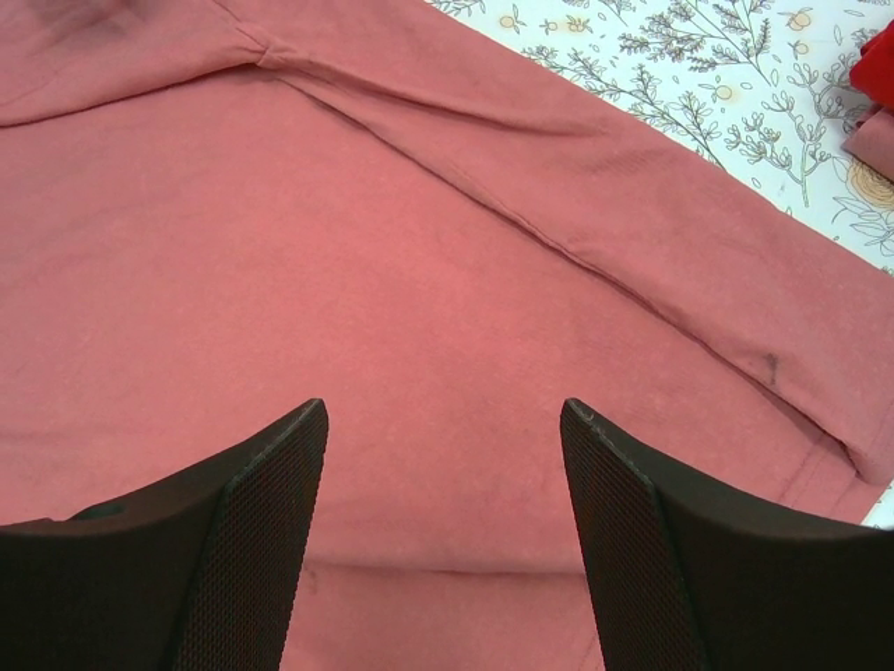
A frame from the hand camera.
Prompt: Moving the dusty-rose t-shirt at column 274, row 203 away from the photo's centre by pushing: which side is the pusher on, right or left?
Response: Right

Prompt: With x growing to the right, is centre_x minus the dusty-rose t-shirt at column 274, row 203's x less than zero?
Response: No

